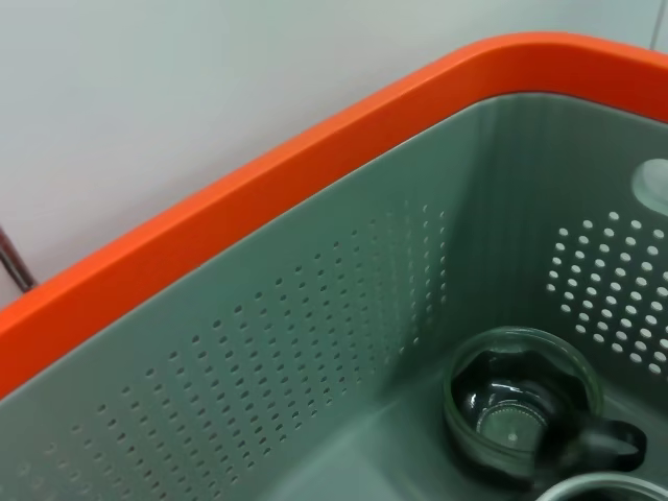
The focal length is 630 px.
the spot at x=557, y=182/the spot at x=284, y=148 farther from lens	The spot at x=557, y=182.
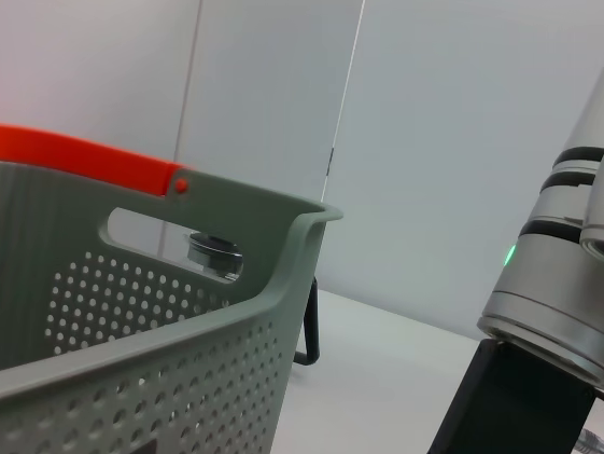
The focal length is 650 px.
the spot at x=375, y=218/the spot at x=346, y=420 farther from lens	The spot at x=375, y=218.
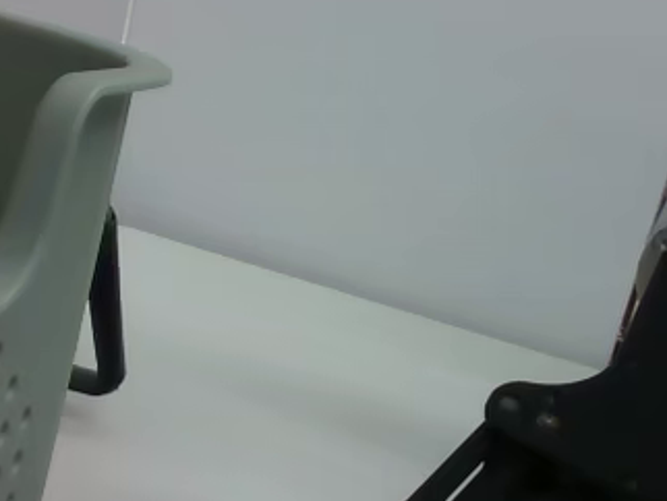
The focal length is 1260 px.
the spot at x=562, y=446/the spot at x=396, y=218 farther from lens	The spot at x=396, y=218.
